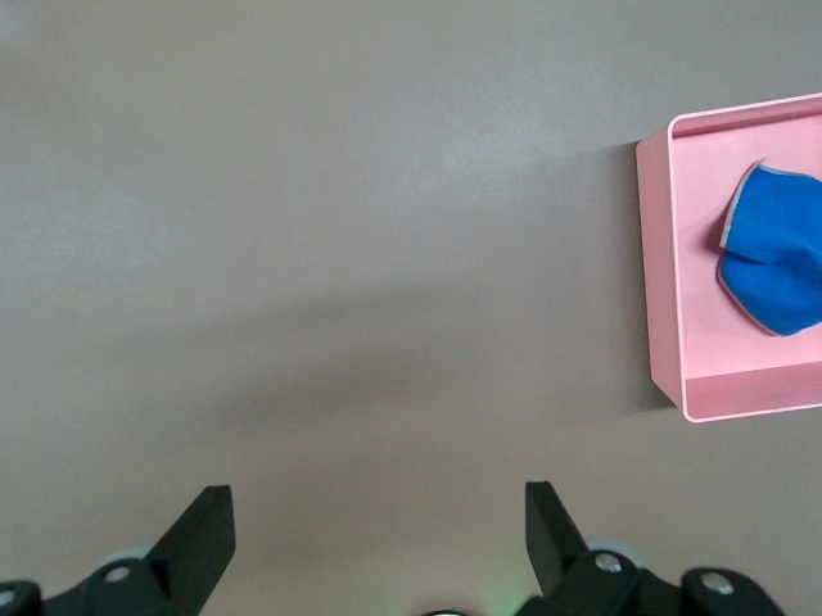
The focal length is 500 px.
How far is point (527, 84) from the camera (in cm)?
57.1
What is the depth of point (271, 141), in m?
0.59
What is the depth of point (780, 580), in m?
0.68
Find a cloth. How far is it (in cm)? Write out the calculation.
Position in the image: (776, 250)
Edge pixels: (768, 168), (768, 331)
Size in pixels = 331 - 168 = 163 px
Physical size ≈ 19.2 cm
Depth = focal length × physical size / size in pixels = 500 × 19.2 / 163 = 58.9 cm
